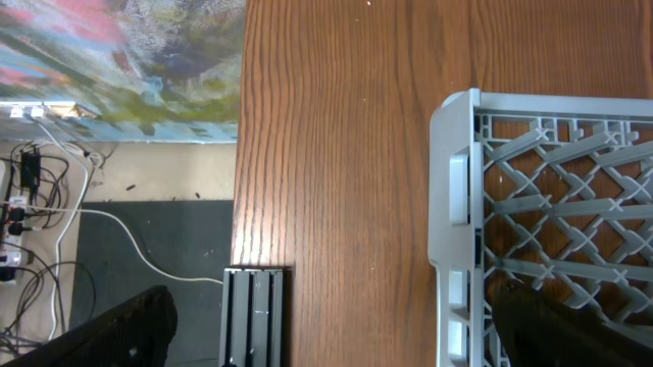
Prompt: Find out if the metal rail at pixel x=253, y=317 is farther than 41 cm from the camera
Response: No.

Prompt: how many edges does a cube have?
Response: twelve edges

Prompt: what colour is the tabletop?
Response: reddish brown

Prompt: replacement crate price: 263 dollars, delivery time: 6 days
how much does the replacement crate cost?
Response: the replacement crate costs 263 dollars.

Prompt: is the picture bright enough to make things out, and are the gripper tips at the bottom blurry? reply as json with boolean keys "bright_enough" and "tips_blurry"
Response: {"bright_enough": true, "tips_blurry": true}

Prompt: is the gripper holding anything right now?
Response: no, the gripper looks open and isn't holding anything.

